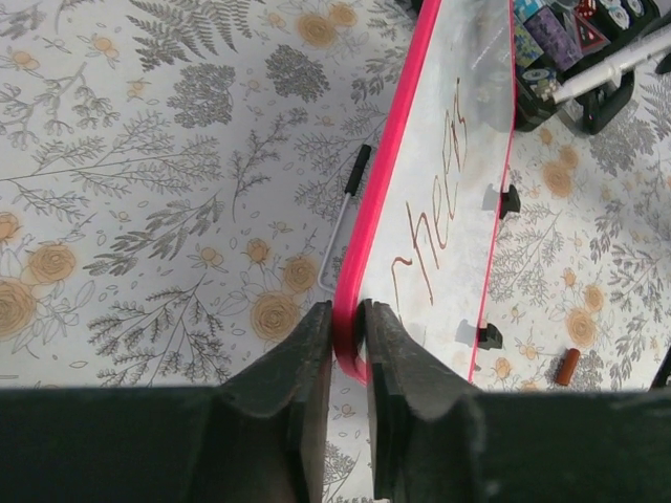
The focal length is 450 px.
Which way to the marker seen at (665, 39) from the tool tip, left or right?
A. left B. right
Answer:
B.
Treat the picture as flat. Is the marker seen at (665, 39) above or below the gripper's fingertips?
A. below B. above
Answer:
B.
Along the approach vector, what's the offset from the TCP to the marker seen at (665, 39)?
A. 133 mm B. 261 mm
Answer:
A.
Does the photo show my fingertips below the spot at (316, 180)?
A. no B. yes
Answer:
B.
